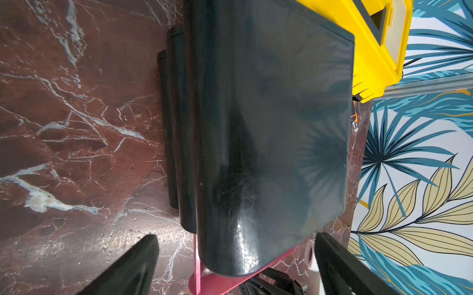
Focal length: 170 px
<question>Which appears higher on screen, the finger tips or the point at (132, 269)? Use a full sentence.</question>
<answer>In the picture, the finger tips appear higher than the point at (132, 269).</answer>
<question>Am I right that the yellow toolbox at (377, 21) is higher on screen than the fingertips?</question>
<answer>Yes.</answer>
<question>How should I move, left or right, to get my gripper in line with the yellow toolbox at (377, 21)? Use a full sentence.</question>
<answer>To line up with the yellow toolbox at (377, 21), the gripper must shift right.</answer>
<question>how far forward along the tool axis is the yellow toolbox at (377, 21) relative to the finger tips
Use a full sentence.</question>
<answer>Looking down the gripper's axis, the fingertips are behind the yellow toolbox at (377, 21) by 8.9 in.</answer>
